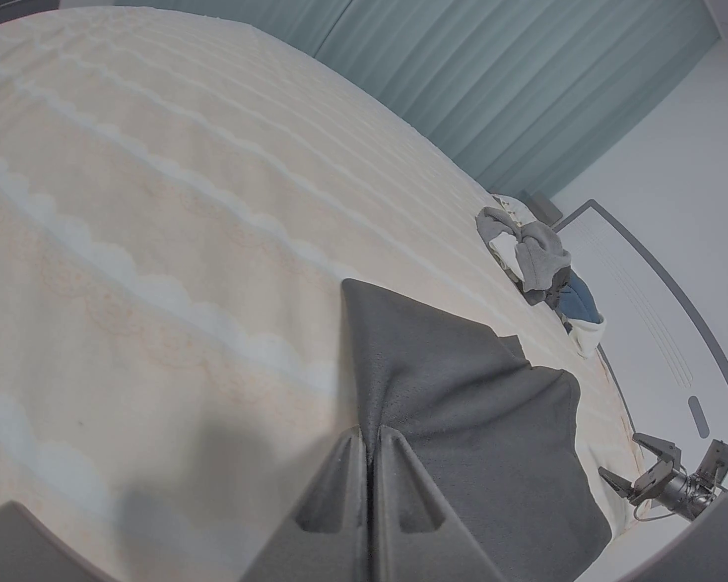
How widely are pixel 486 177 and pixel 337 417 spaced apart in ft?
5.791

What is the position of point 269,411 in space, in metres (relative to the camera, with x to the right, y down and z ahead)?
(-0.038, 0.048, 0.093)

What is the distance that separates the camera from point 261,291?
0.124 metres

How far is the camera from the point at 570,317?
56.8 centimetres

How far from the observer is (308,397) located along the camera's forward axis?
10.7 centimetres

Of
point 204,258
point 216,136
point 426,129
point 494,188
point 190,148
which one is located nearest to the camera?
point 204,258

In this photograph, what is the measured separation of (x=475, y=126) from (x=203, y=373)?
5.564 feet

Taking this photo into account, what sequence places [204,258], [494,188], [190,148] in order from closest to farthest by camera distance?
[204,258], [190,148], [494,188]

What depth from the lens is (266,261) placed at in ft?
0.449

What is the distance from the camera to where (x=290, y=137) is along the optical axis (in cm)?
24.3

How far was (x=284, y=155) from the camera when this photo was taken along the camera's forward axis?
215mm

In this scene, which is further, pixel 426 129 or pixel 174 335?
pixel 426 129

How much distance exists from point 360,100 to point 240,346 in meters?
0.838

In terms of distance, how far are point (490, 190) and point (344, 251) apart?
1721mm

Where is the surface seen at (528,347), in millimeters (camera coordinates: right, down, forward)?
(226, 76, 312)

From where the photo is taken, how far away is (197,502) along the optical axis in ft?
0.192

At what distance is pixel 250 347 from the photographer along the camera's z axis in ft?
0.342

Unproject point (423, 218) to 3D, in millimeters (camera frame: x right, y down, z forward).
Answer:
(78, -95, 328)

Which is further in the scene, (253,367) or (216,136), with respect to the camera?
(216,136)

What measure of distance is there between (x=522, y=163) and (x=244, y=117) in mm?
1725

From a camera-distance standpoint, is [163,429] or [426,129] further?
[426,129]

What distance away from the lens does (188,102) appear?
0.585 ft

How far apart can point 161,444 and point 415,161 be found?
2.007ft
